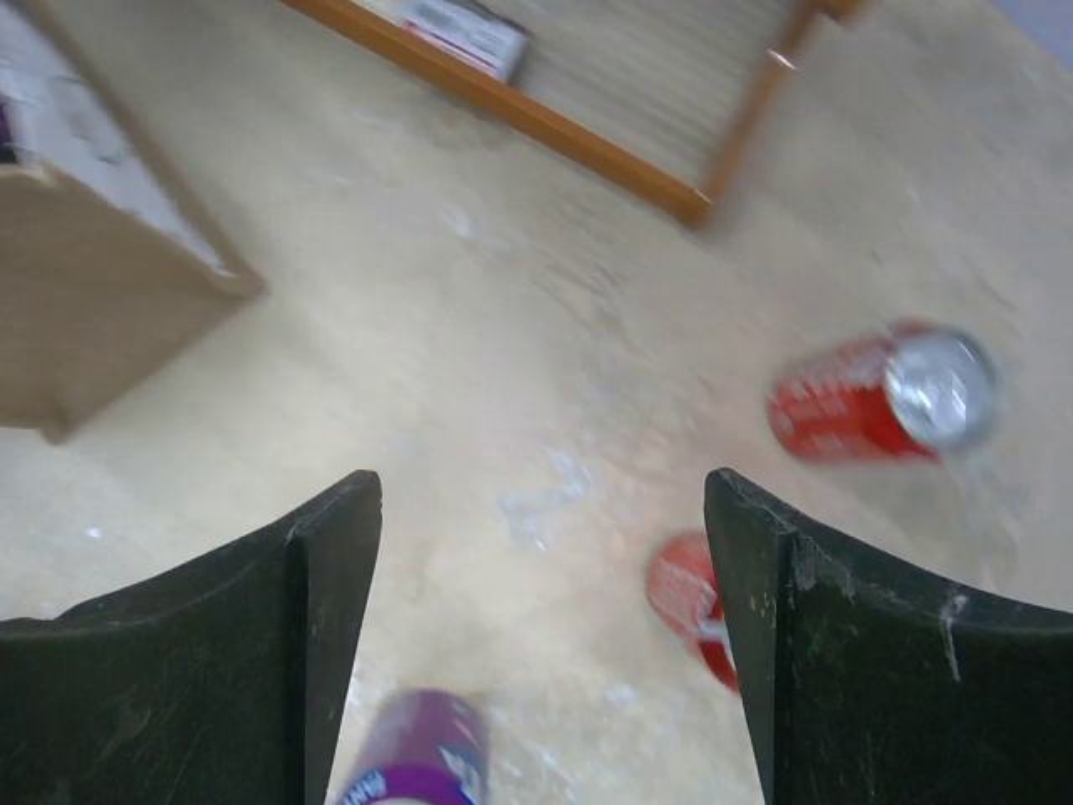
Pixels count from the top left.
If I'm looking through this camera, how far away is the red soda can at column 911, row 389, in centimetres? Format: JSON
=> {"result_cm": 27.7}
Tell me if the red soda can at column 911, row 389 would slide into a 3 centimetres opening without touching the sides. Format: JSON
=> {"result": false}
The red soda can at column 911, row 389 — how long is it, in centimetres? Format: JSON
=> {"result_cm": 11.8}
